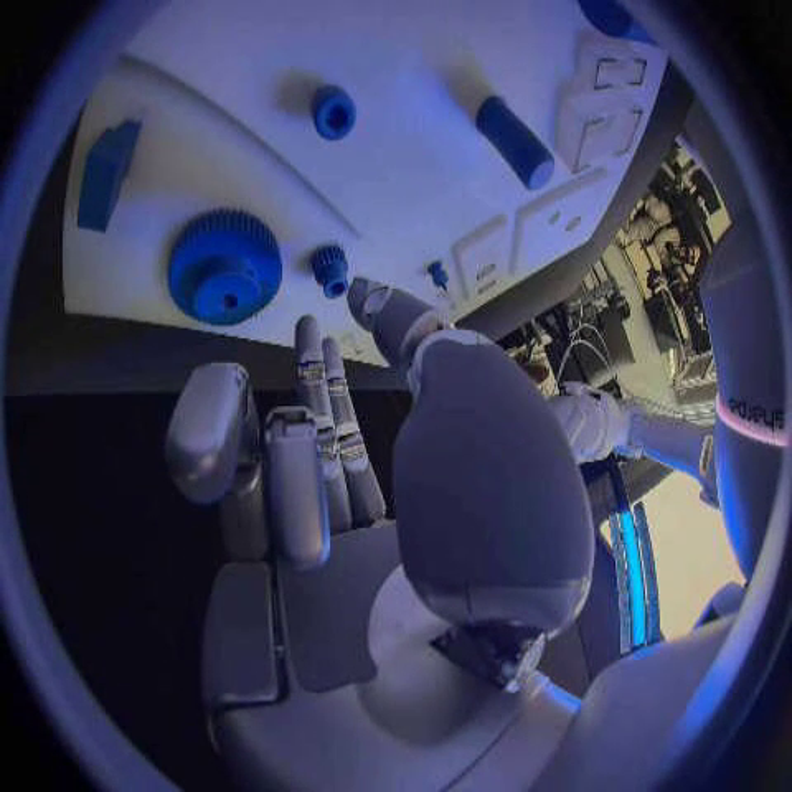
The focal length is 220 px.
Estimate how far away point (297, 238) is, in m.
0.105
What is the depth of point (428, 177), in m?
0.100
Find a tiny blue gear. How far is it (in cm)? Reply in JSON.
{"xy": [330, 264], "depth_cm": 11.7}
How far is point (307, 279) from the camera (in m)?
0.136
